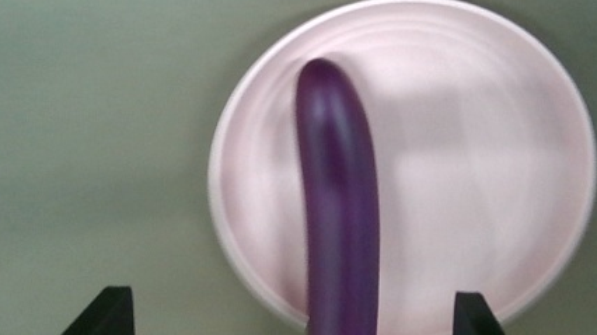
The pink plate at pixel (493, 168), as compared with the eggplant, is found further to the right in the image.
The way the eggplant must go, vertically in the frame, to land at the pink plate at pixel (493, 168) is up.
